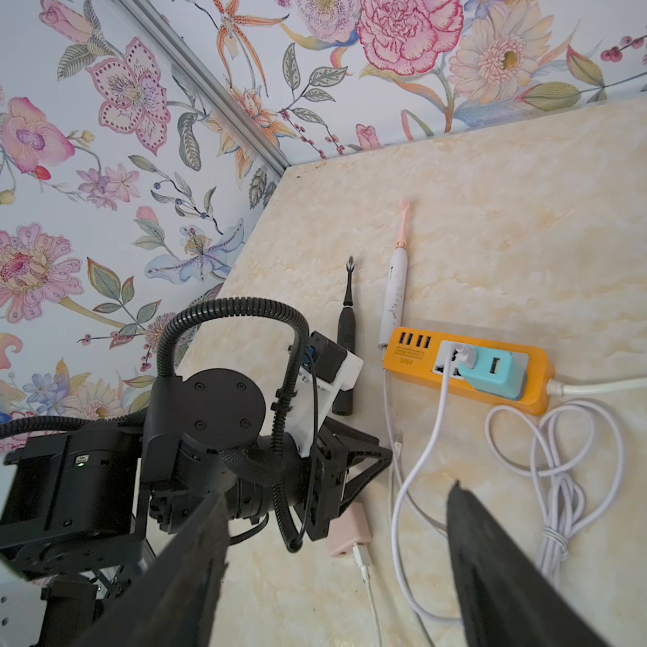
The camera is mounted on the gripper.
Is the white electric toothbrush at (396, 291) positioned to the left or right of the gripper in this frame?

right

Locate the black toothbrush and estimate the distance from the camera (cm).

(348, 323), 47.5 cm

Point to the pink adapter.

(349, 532)

